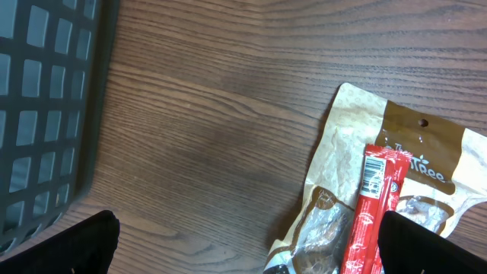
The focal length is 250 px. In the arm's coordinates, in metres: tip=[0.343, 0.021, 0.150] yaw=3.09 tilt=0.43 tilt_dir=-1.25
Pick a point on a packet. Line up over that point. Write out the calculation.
Packet: at (445, 183)
Spot straight below the gripper: (269, 162)
Error right in the image ≈ 0.150 m
Error up in the image ≈ -0.009 m
Image right, in the arm's axes = (cos(yaw), sin(yaw)) = (cos(3.09), sin(3.09)) = (-0.999, 0.052)
Image up, in the arm's axes = (-sin(yaw), cos(yaw)) = (-0.052, -0.999)
Move = error right × image right + error up × image up = 0.150 × (-0.999, 0.052) + (-0.009) × (-0.052, -0.999) = (-0.149, 0.017) m
New position = tip + move = (0.343, 0.021) + (-0.149, 0.017) = (0.194, 0.038) m
Distance to move = √((-0.149)² + 0.017²) = 0.150 m
Lined up before moving (within 0.02 m)? 0.150 ≥ 0.02, so no
